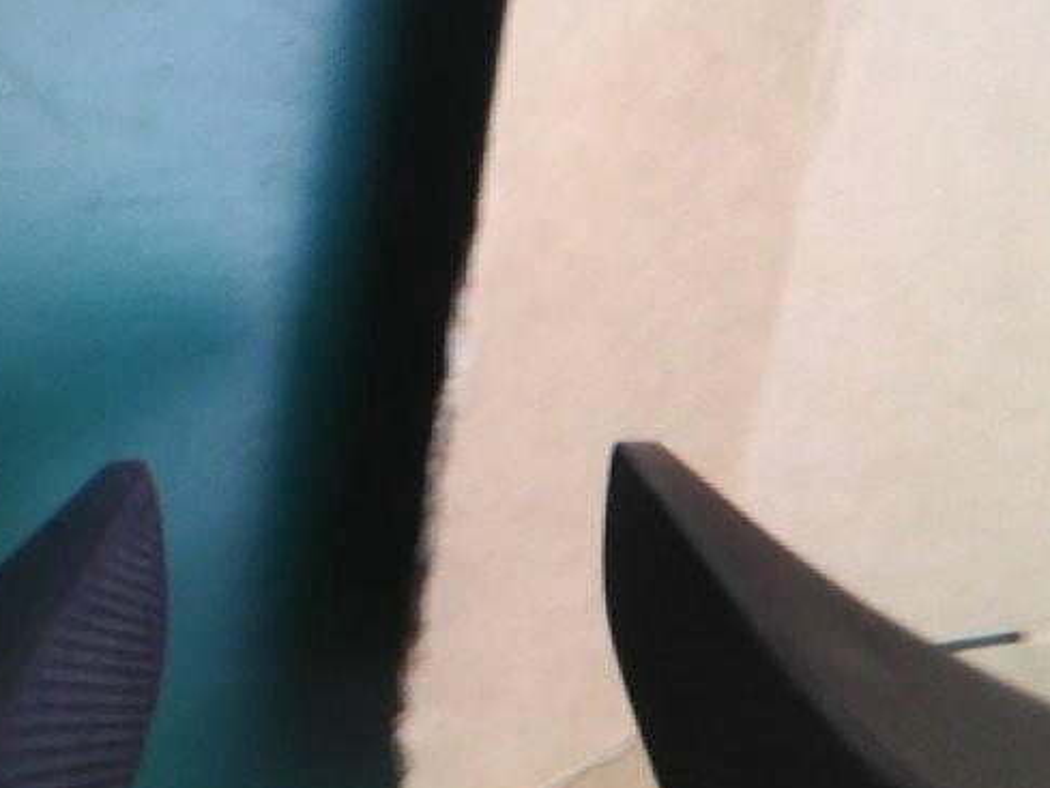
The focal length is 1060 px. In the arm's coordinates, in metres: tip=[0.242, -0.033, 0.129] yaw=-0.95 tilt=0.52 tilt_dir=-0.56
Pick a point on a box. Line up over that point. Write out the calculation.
Box: at (703, 177)
Spot straight below the gripper: (206, 396)
Error right in the picture ~ 0.100 m
Error up in the picture ~ 0.029 m
Picture right, in the arm's axes = (cos(yaw), sin(yaw)) = (cos(-0.95), sin(-0.95)) = (0.582, -0.813)
Picture up, in the arm's axes = (-sin(yaw), cos(yaw)) = (0.813, 0.582)
Move = error right * picture right + error up * picture up = 0.100 * (0.582, -0.813) + 0.029 * (0.813, 0.582) = (0.082, -0.064) m
Target = tip + move = (0.242, -0.033) + (0.082, -0.064) = (0.324, -0.097) m
Distance to move = sqrt(0.082**2 + (-0.064)**2) = 0.104 m
Lined up to begin with (within 0.02 m)? 0.104 >= 0.02, so no
